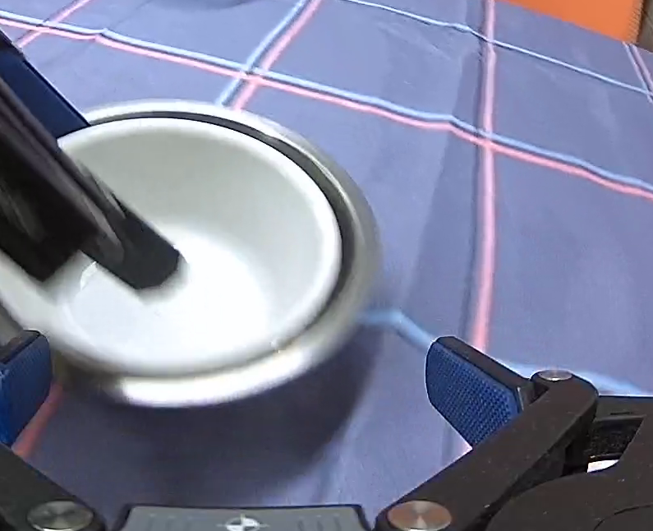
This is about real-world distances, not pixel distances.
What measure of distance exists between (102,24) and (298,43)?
0.137 metres

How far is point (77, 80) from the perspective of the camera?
322 millimetres

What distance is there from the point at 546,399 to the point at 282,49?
0.350 metres

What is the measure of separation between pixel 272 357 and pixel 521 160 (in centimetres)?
24.2

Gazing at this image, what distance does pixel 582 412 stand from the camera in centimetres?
8.3

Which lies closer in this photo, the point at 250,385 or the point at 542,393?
the point at 542,393

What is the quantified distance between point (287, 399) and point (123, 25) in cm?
30.1

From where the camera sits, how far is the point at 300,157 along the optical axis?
21.2 centimetres

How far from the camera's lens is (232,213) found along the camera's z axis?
0.215 m

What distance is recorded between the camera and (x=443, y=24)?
46.6cm

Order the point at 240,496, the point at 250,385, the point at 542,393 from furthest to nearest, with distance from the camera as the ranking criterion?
the point at 240,496 > the point at 250,385 > the point at 542,393

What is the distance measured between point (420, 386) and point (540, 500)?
0.519 ft

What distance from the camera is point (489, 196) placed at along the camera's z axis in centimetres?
31.2

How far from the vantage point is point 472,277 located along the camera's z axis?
0.879ft

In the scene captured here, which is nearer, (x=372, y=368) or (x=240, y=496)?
(x=240, y=496)

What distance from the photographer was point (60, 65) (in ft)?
1.088

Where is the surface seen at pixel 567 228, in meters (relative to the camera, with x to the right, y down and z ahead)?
(0.127, -0.016, 0.304)

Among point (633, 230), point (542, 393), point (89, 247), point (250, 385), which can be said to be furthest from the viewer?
point (633, 230)

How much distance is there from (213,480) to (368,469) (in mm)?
49

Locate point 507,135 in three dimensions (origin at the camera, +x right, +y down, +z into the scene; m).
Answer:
(0.112, -0.077, 0.359)

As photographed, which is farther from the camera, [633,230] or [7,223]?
[633,230]

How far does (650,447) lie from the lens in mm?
72

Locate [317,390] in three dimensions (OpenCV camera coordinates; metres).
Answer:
(-0.003, 0.043, 0.210)
